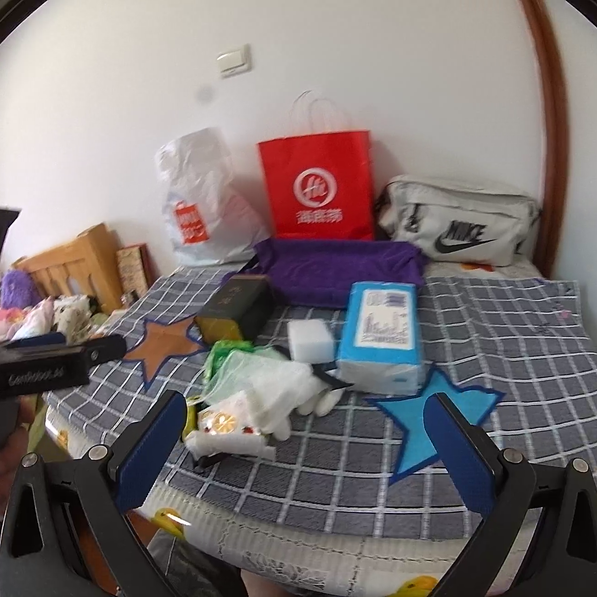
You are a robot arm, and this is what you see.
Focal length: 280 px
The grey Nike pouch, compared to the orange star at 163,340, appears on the right side in the image.
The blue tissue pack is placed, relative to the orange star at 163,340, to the right in this shot.
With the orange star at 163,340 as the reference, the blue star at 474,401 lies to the right in the picture.
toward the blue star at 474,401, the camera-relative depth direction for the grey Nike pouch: closer
